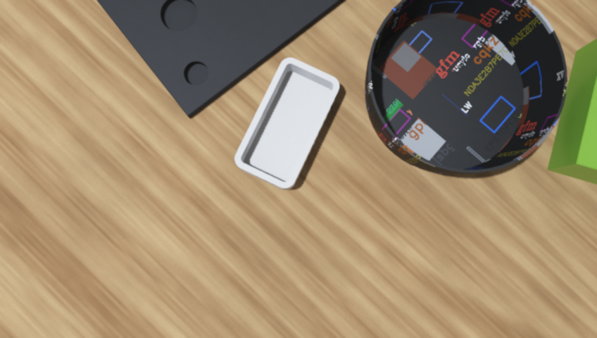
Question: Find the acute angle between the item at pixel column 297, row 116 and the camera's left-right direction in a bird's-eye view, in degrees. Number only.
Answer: 65

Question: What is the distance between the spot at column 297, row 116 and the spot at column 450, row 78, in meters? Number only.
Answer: 0.110

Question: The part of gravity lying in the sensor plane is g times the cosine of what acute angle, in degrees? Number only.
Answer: 84

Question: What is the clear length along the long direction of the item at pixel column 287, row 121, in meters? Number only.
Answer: 0.073

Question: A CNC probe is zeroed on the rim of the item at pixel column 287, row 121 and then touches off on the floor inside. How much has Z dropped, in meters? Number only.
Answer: 0.017

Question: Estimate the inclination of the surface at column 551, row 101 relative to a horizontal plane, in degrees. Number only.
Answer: 86

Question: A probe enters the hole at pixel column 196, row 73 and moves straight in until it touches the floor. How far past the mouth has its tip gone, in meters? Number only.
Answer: 0.007

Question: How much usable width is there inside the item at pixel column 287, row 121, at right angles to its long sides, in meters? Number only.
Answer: 0.035

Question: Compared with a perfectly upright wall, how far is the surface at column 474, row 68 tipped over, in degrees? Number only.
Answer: 90

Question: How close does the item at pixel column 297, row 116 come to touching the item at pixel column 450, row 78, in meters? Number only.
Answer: 0.017

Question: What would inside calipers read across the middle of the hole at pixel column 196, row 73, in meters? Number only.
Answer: 0.017

